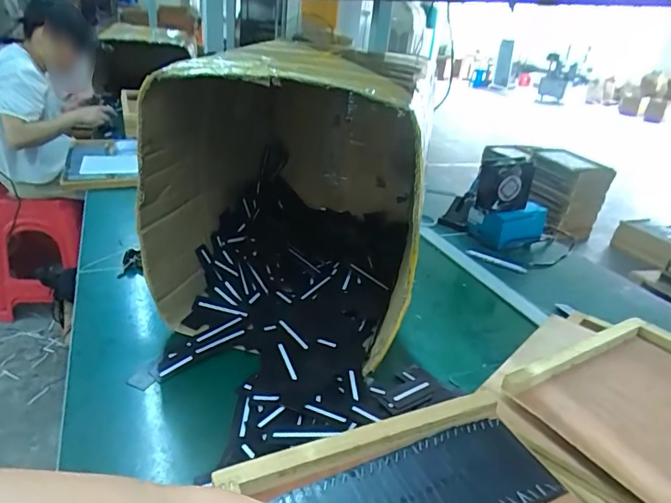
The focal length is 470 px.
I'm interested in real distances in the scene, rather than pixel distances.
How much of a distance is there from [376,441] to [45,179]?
140.7 centimetres

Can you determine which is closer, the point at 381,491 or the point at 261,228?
the point at 381,491

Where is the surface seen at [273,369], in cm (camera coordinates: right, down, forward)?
(-8.6, 16.4, 64.9)

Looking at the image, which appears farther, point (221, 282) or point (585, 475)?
point (221, 282)

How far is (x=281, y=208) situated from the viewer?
0.94 metres

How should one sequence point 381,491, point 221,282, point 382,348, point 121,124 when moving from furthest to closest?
point 121,124 → point 221,282 → point 382,348 → point 381,491

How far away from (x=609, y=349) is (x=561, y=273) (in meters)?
0.39

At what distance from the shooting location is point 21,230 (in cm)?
164.4

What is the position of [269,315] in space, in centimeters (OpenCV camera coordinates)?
(-10.5, 10.2, 74.2)

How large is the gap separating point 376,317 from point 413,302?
0.15 metres

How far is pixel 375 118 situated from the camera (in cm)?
79.2

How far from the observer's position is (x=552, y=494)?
1.371ft

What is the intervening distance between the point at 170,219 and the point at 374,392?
0.39 meters

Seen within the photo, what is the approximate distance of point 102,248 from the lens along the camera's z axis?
117.6 cm

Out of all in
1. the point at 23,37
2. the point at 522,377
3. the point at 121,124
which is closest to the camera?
the point at 522,377

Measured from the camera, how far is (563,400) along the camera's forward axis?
549 millimetres

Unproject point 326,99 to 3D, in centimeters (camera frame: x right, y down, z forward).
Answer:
(-1.5, -24.4, 75.1)

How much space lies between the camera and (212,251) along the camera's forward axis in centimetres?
78.6

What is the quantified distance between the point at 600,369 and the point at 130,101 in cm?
149.2

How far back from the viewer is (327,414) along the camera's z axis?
1.861 feet

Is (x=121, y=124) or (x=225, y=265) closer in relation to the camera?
(x=225, y=265)

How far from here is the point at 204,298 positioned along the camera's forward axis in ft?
2.41

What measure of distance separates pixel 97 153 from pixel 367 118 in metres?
0.81
